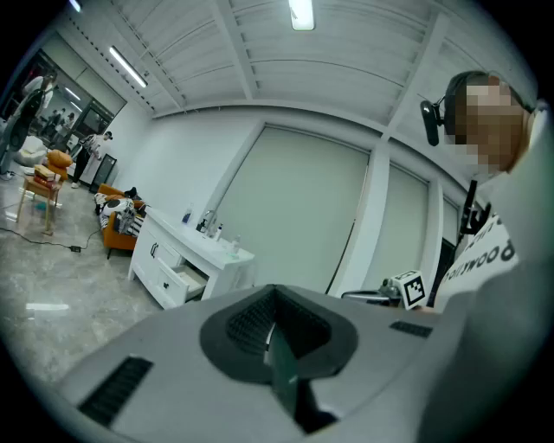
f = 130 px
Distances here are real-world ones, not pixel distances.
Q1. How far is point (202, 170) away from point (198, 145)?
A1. Around 0.534 m.

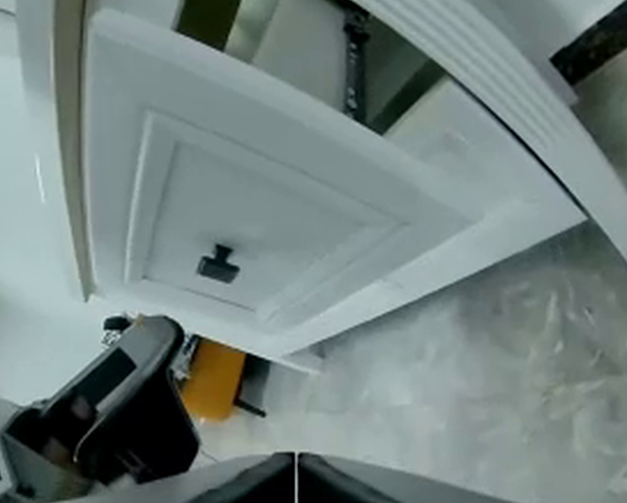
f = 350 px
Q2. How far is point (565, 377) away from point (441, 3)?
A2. Around 0.500 m.

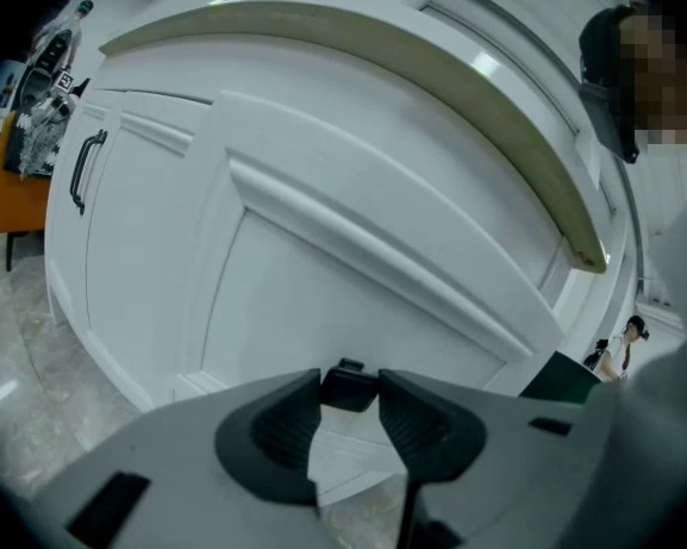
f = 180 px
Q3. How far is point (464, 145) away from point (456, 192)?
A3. Around 0.039 m.

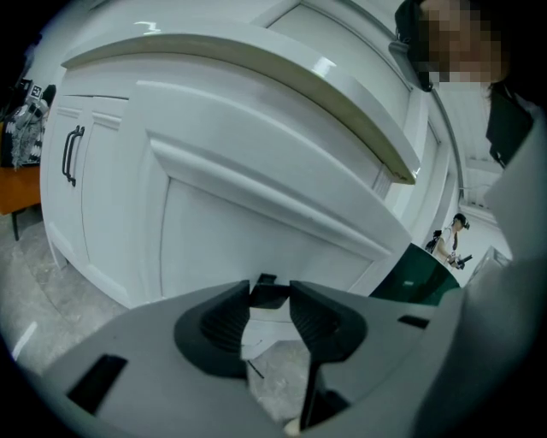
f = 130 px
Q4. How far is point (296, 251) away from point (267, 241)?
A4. Around 0.030 m.

